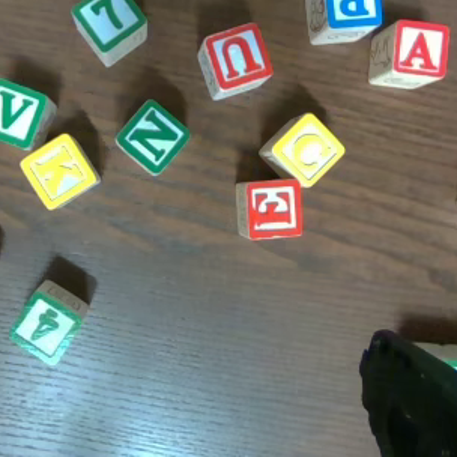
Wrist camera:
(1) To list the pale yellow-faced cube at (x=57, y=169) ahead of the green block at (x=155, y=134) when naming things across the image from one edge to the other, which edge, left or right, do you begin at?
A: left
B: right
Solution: A: left
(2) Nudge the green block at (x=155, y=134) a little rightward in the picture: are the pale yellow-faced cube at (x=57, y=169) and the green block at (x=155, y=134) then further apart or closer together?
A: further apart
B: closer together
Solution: A: further apart
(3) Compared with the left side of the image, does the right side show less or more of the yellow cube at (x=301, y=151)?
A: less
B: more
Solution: B: more
